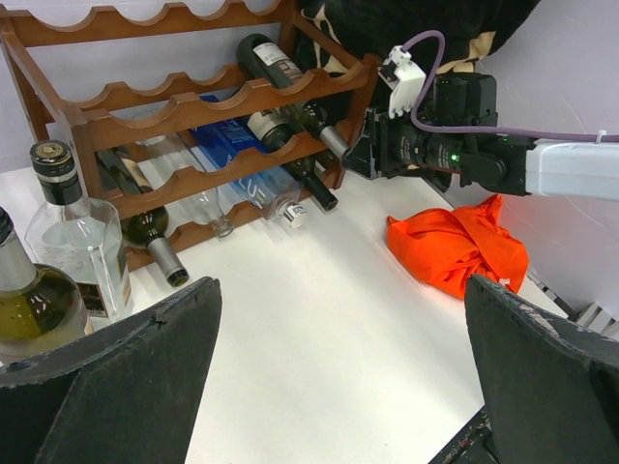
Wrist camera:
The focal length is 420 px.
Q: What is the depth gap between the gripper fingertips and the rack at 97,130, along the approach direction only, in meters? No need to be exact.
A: Around 0.26 m to go.
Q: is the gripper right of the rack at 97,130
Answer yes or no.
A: yes
